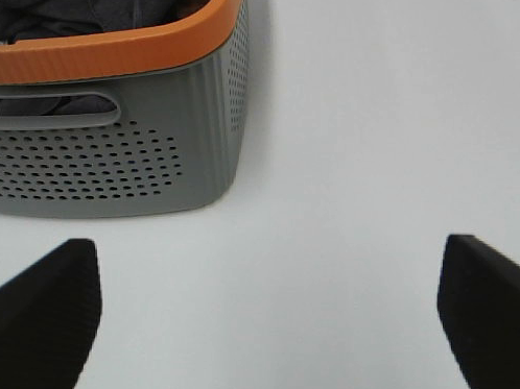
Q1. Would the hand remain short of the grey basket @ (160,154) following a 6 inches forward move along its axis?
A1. Yes

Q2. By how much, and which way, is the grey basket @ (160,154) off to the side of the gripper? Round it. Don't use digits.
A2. Left three inches

